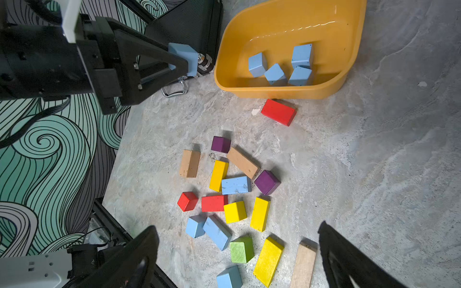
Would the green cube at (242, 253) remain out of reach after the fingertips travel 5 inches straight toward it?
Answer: Yep
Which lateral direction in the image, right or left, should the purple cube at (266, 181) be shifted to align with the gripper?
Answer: Left
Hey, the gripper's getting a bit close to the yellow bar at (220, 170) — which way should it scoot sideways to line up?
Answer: Left
